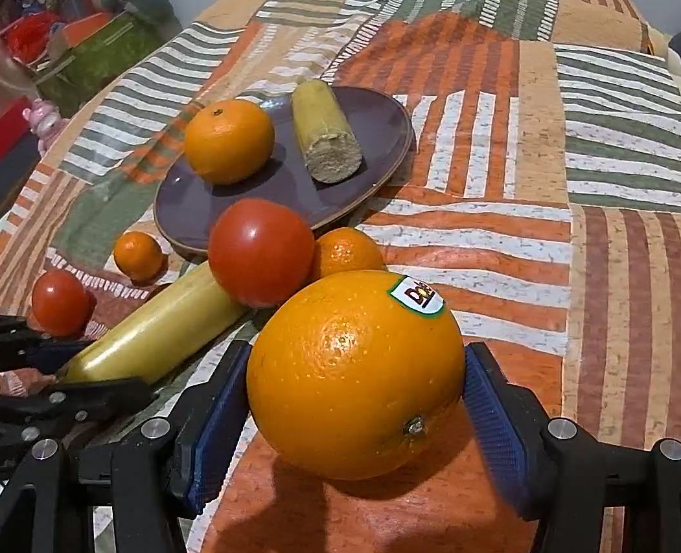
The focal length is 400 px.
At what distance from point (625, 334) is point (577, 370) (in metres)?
0.030

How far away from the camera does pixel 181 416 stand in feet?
0.275

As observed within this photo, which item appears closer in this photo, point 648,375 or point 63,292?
point 648,375

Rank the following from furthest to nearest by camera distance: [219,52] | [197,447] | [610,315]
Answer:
1. [219,52]
2. [610,315]
3. [197,447]

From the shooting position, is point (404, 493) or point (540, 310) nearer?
point (404, 493)

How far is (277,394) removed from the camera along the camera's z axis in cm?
9.7

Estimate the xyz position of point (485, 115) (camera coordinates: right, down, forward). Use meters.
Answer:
(0.102, -0.112, 0.253)

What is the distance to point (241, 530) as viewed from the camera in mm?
123

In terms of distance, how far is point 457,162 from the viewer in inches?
9.39

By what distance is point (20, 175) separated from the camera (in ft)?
2.683

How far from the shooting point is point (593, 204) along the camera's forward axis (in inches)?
7.70

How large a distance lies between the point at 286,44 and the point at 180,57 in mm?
150

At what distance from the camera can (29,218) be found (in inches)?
14.17

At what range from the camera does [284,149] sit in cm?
29.2

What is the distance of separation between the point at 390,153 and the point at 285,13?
14.94 inches

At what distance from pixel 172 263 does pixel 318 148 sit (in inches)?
4.75

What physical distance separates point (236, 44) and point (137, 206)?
29.3 centimetres

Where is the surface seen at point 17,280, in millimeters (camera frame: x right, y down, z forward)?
(-324, 10, 306)

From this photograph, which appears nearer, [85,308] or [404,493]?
[404,493]

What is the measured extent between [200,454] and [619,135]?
29.3 cm

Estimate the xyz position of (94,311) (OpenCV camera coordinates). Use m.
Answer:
(-0.174, 0.027, 0.244)

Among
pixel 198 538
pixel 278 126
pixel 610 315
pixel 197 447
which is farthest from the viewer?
pixel 278 126

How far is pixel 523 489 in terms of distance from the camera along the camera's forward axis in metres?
0.063
